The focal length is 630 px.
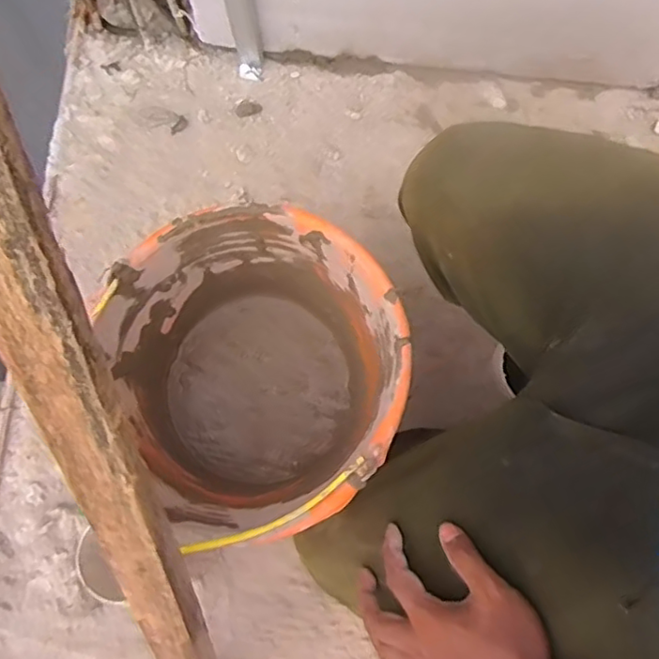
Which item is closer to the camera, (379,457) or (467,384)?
(379,457)

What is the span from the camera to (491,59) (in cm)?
80.2

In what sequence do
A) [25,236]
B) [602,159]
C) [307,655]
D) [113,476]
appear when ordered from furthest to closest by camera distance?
[307,655], [602,159], [113,476], [25,236]

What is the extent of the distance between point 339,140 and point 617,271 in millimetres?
444

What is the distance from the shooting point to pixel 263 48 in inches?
32.31

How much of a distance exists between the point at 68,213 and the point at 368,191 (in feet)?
1.259

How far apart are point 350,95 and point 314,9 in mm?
122

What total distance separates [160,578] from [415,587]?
208mm

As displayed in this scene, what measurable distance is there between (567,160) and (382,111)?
0.372m

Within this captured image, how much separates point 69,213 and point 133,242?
3.61 inches

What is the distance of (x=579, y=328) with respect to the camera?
0.505m

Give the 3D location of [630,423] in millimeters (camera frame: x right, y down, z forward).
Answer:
(228, 72, 480)

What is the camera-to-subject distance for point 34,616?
0.719 metres

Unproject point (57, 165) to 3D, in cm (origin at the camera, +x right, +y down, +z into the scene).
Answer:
(-35.3, -21.3, 82.1)

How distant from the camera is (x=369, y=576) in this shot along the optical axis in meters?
0.557

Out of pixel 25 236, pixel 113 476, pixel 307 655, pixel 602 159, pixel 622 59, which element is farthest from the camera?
pixel 622 59

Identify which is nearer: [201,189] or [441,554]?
[441,554]

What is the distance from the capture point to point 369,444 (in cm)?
53.2

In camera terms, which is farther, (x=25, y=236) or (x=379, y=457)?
(x=379, y=457)

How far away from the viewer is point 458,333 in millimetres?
756

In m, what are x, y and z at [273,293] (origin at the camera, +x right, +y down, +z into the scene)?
(-0.063, -0.041, 0.718)

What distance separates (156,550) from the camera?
383 millimetres

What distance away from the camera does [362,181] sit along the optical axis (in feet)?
2.672
